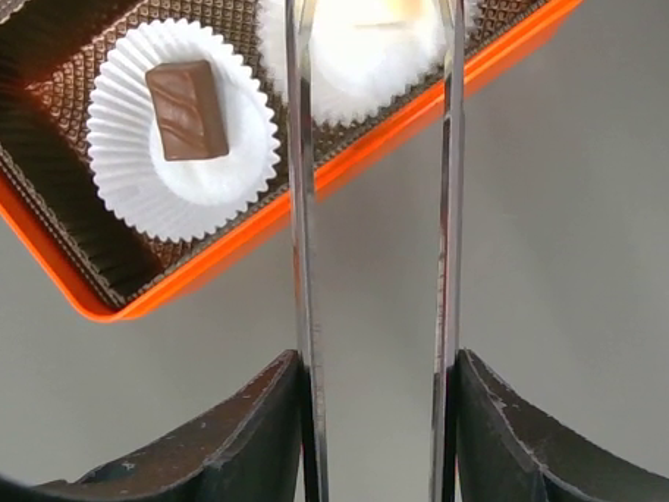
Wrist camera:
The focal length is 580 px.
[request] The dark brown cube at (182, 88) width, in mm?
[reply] About 23 millimeters
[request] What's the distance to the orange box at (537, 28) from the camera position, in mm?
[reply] About 174 millimeters
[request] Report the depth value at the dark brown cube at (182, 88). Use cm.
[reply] About 20.1 centimeters
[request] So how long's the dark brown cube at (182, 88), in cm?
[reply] About 3.3 centimeters
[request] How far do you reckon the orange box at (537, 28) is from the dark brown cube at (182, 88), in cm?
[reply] About 12.1 centimeters
